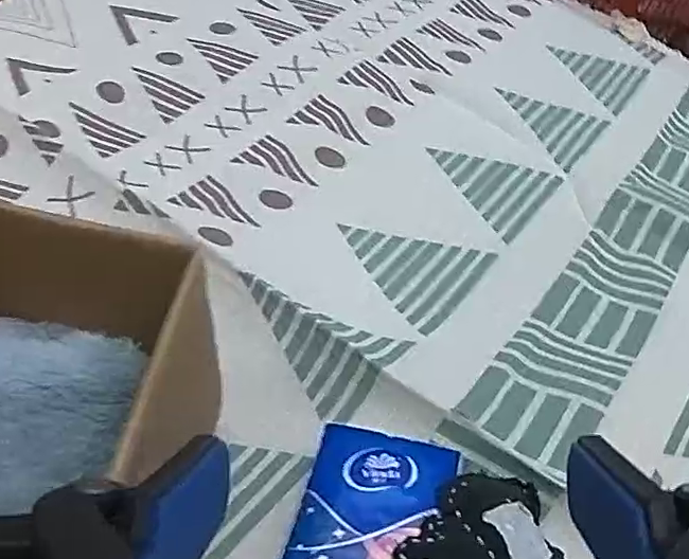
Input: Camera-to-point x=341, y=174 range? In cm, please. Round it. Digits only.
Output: 42
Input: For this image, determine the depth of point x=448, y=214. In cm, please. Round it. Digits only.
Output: 40
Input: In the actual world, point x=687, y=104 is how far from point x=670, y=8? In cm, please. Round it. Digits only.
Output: 12
